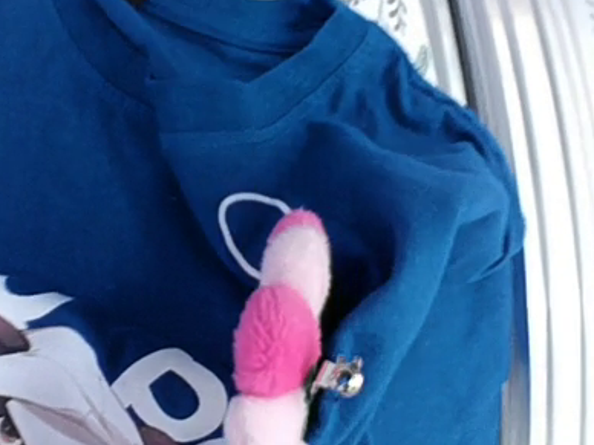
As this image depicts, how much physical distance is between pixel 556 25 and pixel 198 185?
24.3cm

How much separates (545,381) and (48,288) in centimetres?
22.7

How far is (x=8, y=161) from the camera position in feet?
0.502

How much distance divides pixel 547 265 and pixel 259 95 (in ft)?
0.547

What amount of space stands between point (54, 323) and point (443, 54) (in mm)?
203

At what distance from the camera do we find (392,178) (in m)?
0.142

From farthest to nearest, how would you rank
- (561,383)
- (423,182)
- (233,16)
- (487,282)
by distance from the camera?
(561,383) > (487,282) > (233,16) > (423,182)

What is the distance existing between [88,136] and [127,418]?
3.64 inches

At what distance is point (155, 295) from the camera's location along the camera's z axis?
0.167 m

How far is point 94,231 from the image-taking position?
162mm

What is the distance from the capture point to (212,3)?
7.30 inches

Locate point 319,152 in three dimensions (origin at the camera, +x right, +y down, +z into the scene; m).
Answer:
(0.007, -0.023, 0.170)

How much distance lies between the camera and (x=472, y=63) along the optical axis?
24.3 cm

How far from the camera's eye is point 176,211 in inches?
6.83

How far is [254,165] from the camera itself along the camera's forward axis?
0.174 m

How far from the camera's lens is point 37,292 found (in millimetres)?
151

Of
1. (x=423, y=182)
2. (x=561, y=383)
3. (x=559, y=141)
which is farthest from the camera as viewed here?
(x=559, y=141)

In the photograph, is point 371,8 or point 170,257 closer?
point 170,257

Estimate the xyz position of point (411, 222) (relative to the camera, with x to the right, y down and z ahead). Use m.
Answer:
(0.029, 0.000, 0.131)

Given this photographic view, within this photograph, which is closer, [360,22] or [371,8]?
[360,22]

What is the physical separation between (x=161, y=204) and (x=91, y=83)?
4.9 cm

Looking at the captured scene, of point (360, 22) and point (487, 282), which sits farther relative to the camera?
point (487, 282)

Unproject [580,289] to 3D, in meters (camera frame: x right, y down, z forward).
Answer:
(0.152, 0.037, 0.251)
